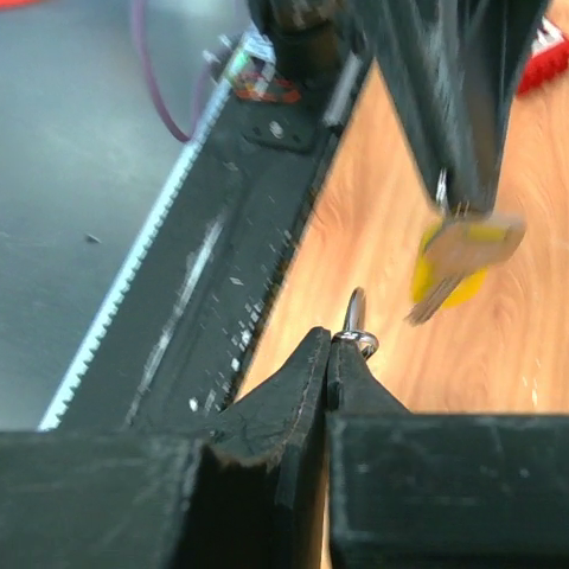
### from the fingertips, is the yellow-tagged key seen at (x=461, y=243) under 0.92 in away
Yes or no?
no

